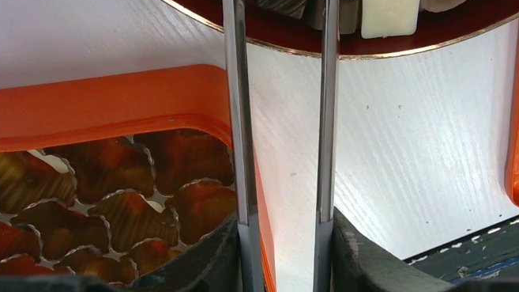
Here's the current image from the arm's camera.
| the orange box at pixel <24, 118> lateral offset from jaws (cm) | 12.6 left |
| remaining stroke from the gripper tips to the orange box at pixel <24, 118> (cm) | 4.1 |
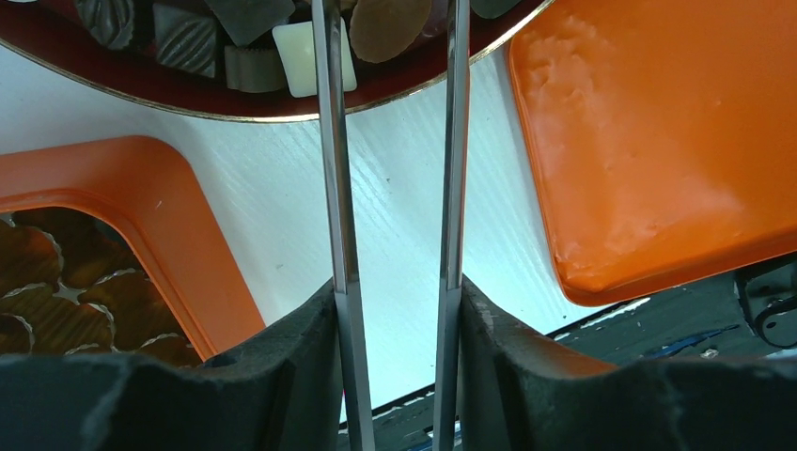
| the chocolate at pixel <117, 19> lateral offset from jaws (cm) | 10.3 left |
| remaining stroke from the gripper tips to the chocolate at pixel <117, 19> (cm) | 7.3 |
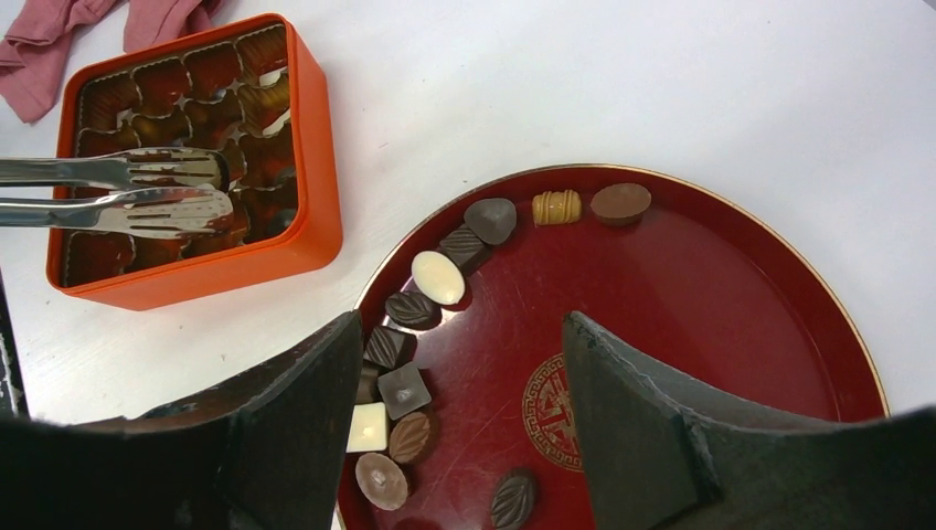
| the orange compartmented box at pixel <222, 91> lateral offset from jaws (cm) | 18.4 left |
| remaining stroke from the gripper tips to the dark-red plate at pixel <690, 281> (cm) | 9.7 |
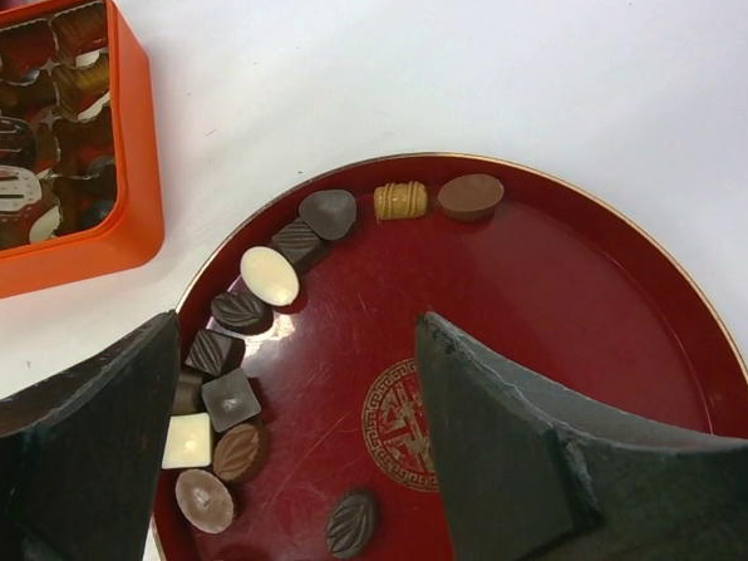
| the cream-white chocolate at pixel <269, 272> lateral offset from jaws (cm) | 1.7 left |
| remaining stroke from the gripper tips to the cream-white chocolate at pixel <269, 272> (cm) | 11.1 |
